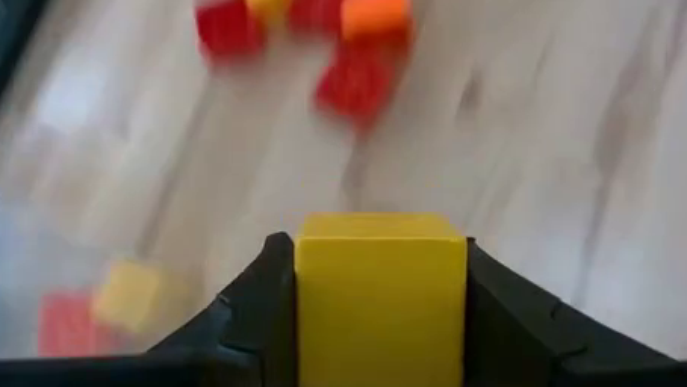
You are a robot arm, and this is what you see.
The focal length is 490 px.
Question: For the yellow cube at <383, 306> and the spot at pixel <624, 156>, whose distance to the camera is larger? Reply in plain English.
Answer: It's the spot at pixel <624, 156>.

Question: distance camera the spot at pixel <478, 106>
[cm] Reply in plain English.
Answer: Estimated at 24.4 cm.

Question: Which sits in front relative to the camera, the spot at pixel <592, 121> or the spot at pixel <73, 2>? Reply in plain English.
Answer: The closer one is the spot at pixel <592, 121>.

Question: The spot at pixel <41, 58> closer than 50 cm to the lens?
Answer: yes

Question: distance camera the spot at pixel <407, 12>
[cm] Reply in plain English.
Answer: I'd estimate 22.8 cm.

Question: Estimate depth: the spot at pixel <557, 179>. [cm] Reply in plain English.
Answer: It's 23.0 cm away.

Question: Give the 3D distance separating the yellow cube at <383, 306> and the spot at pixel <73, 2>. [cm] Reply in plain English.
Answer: Best guess: 32.6 cm.

